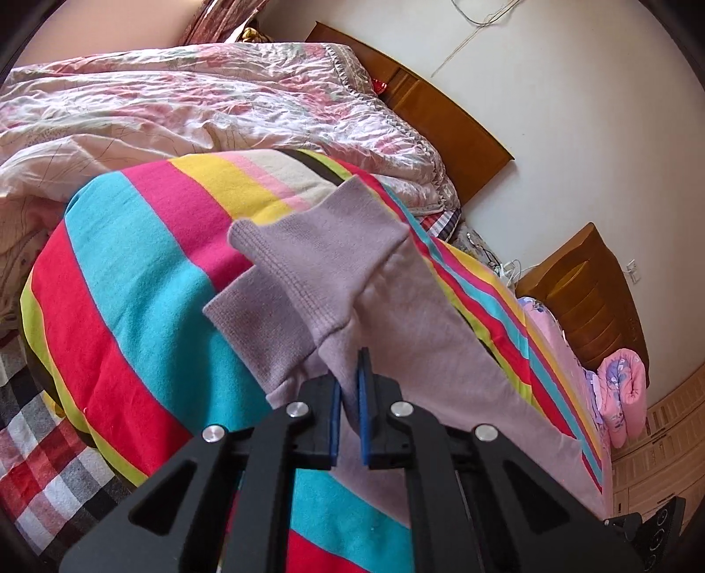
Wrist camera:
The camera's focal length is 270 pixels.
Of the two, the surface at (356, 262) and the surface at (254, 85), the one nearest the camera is the surface at (356, 262).
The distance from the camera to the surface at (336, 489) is 127 mm.
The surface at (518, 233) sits 1397 mm from the camera.
